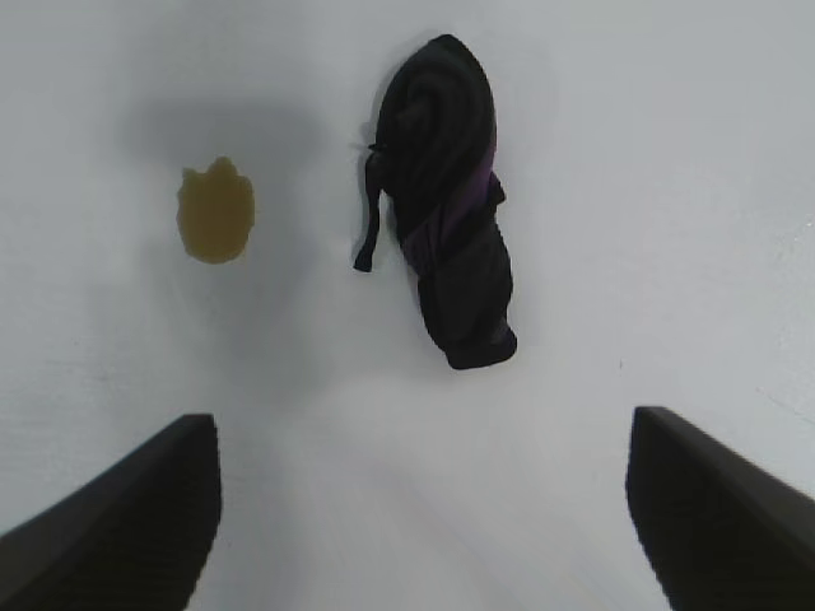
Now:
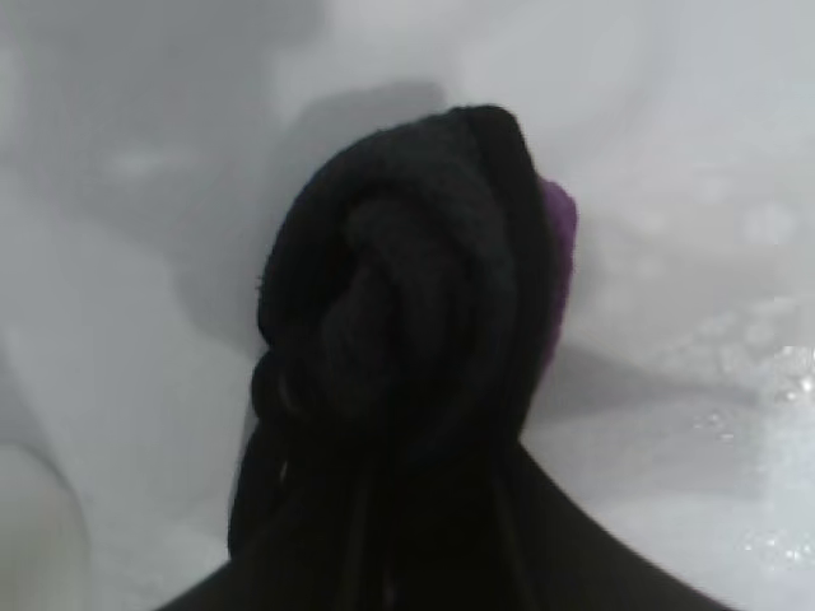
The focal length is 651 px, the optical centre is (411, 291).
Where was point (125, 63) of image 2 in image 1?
[64, 119]
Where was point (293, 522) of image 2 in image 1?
on the gripper
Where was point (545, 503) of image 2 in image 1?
on the gripper
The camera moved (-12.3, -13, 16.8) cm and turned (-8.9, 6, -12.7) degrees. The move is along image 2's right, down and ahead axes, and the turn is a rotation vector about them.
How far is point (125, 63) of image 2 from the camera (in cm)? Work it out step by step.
Same point in image 1: (64, 119)
Lens distortion: small
With the camera's turn undone = (64, 119) rotated by (8.9, -6, 12.7) degrees = (9, -102)
Parallax in y = -102 - 63 = -165 px
Pixels from centre = -102 - 291 = -393 px
Depth = (focal length * move down - pixels from centre * move ahead) / parallax = (651 * (-13) - (-393) * 16.8) / (-165) = (-8463 - (-6602.4)) / (-165) = -1860.6 / (-165) = 11.3 cm
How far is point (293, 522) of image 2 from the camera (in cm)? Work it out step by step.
Same point in image 1: it moves with the camera, so can't triangulate
Depth by eye ~ 8.2 cm
